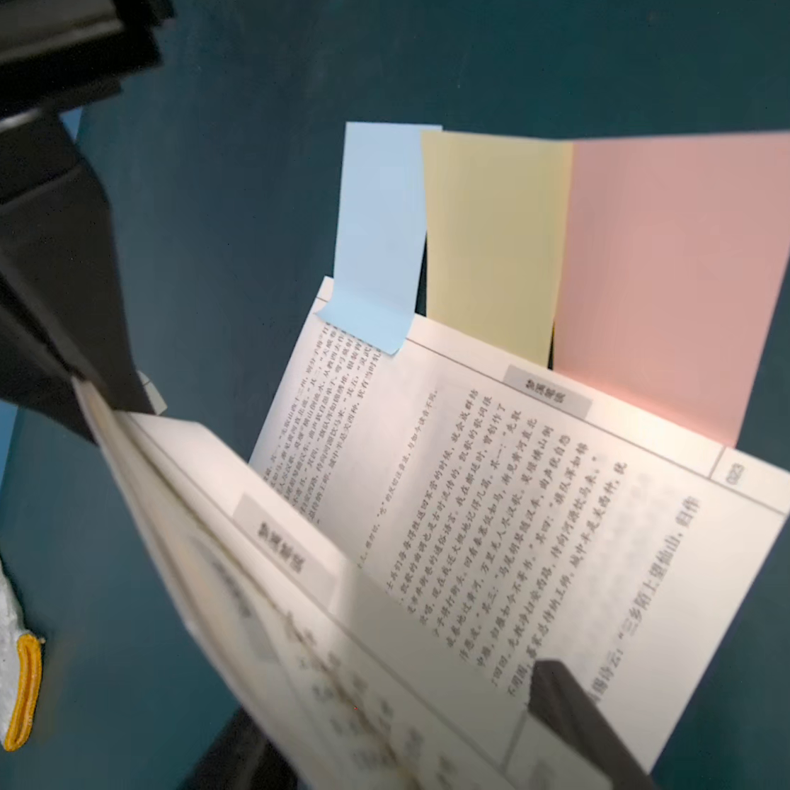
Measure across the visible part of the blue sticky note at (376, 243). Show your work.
Physical size ~ 7.9 cm
Edge pixels: (367, 310), (393, 124)
Apparent size = sqrt((393 - 367)**2 + (310 - 124)**2) = 188 px
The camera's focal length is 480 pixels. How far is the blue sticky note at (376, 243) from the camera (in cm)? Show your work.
Depth = focal length * physical size / apparent size = 480 * 7.9 / 188 = 20.2 cm
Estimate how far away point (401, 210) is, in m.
0.198
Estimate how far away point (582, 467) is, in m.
0.142
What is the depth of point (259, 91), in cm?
27.8
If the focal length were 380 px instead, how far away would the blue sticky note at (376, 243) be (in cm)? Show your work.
Depth = focal length * physical size / apparent size = 380 * 7.9 / 188 = 16.0 cm
